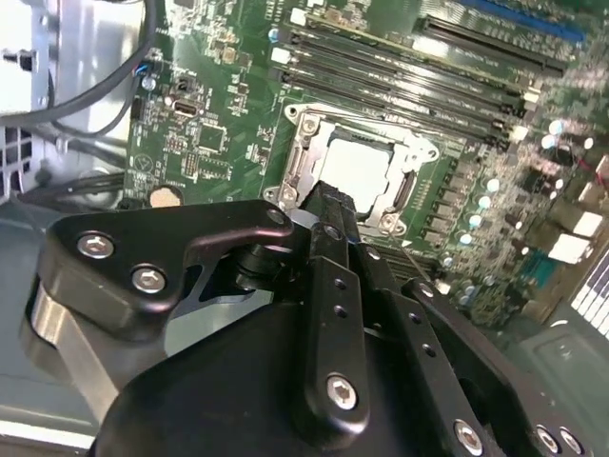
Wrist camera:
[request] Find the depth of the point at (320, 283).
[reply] about 9.2 cm
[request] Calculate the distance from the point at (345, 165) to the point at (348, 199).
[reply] about 7.8 cm
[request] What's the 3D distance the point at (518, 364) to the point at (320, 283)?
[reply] about 21.8 cm
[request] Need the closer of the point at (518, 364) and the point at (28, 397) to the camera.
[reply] the point at (28, 397)
